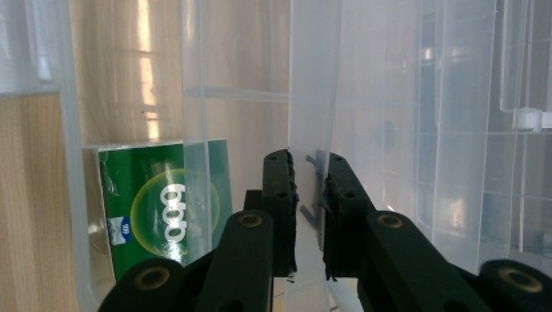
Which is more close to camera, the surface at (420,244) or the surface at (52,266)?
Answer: surface at (420,244)
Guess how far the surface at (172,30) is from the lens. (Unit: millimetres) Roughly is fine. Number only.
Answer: 244
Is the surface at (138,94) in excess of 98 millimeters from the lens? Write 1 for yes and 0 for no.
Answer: 1
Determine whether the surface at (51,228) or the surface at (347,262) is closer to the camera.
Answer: surface at (347,262)
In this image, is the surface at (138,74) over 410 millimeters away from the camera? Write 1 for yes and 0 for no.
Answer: 0
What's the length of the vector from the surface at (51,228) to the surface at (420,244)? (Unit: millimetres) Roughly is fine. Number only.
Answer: 237
